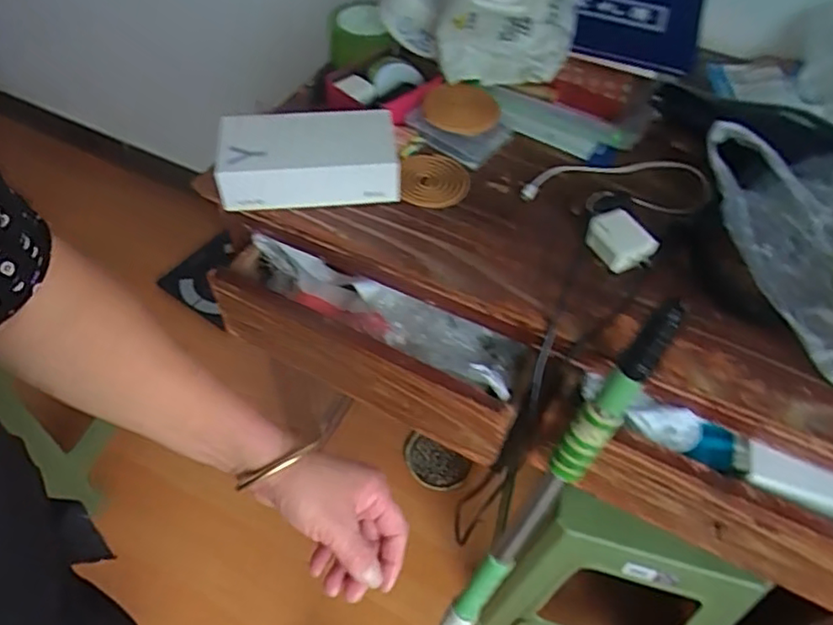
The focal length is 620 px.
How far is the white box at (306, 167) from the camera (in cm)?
67.5
